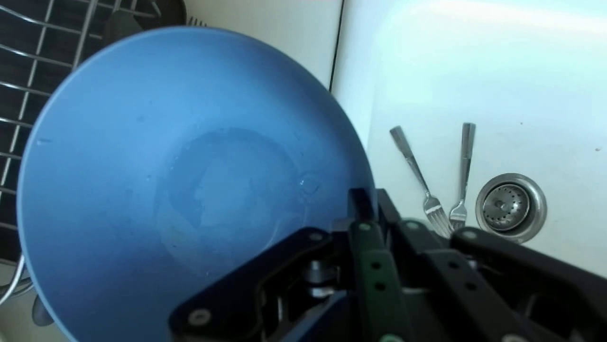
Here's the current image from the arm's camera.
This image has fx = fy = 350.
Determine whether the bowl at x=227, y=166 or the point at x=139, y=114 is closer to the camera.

the point at x=139, y=114

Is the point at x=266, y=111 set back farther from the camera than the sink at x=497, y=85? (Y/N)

N

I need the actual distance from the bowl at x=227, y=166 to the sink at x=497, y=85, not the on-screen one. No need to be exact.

49cm

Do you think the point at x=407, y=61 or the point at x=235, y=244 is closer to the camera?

the point at x=235, y=244

